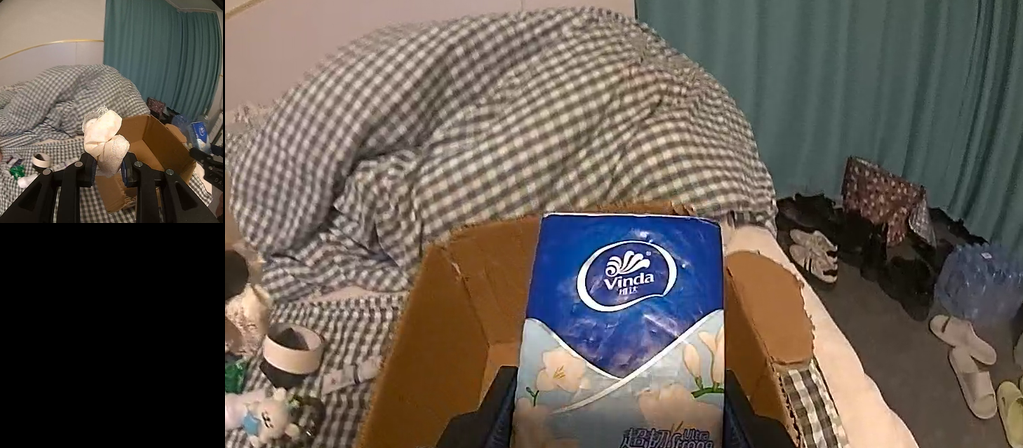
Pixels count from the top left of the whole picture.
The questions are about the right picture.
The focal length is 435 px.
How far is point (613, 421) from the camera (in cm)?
9.6
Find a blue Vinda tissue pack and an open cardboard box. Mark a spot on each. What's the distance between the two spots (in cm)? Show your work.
Blue Vinda tissue pack: at (625, 329), depth ≈ 10.6 cm
Open cardboard box: at (436, 357), depth ≈ 32.8 cm
Gap in the image plane ≈ 16.2 cm
Depth gap = 32.8 − 10.6 = 22.2 cm
Straight-line distance = √(gap in the image plane² + depth gap²) = √(16.2² + 22.2²) = 27.5 cm
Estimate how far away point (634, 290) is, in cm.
11.0
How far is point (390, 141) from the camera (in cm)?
47.9
